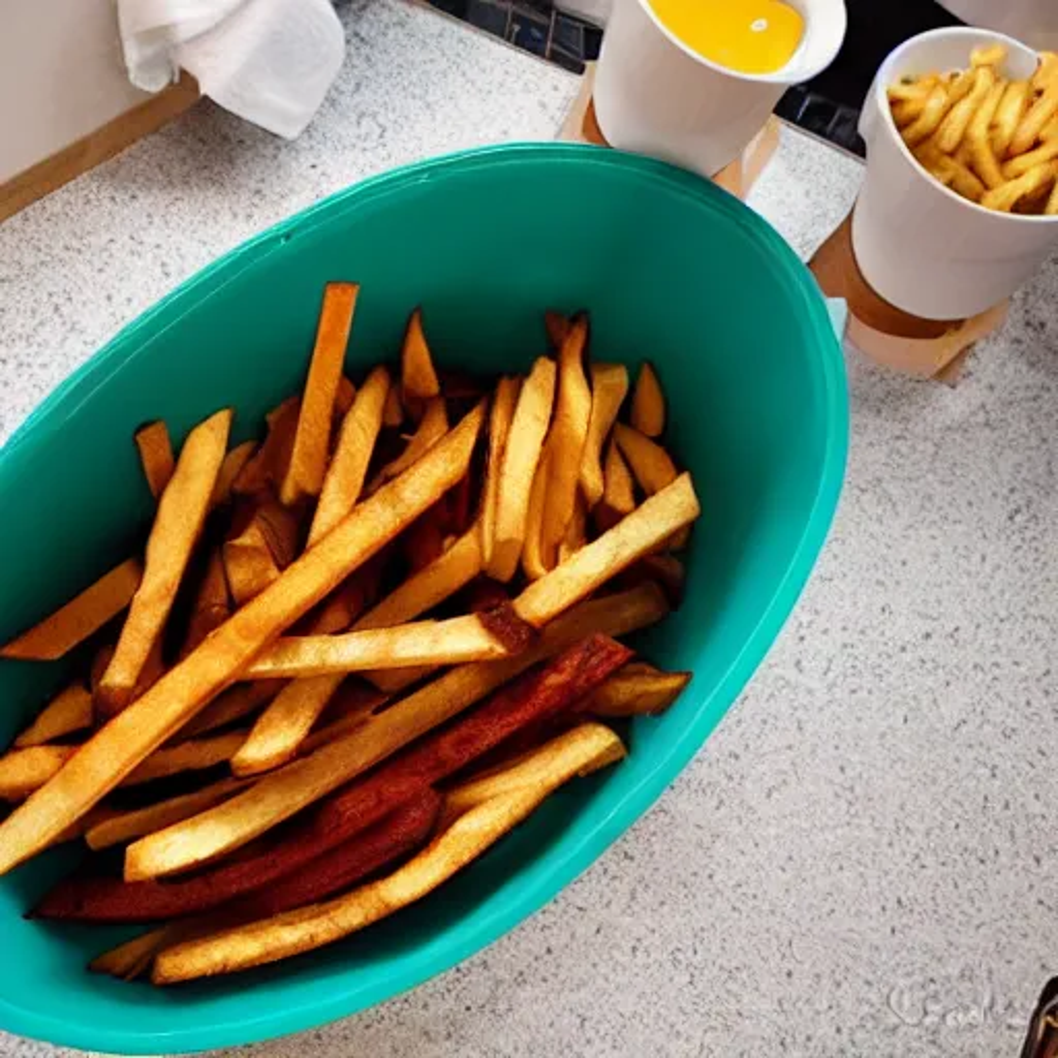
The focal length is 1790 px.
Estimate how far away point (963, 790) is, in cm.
42.5
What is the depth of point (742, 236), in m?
0.379
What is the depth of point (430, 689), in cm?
35.3
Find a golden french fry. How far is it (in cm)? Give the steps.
Pixel: (372, 742)
Opposite edges: (125, 873), (658, 587)
Apparent size = √((658 - 125)² + (873 - 587)²) = 605 px
Real size ≈ 11.7 cm
Depth = focal length × real size / apparent size = 1790 × 11.7 / 605 = 34.6 cm
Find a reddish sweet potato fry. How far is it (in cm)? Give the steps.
Pixel: (321, 395)
Opposite edges: (296, 501), (344, 284)
Apparent size = √((344 - 296)² + (501 - 284)²) = 222 px
Real size ≈ 4.6 cm
Depth = focal length × real size / apparent size = 1790 × 4.6 / 222 = 37.1 cm
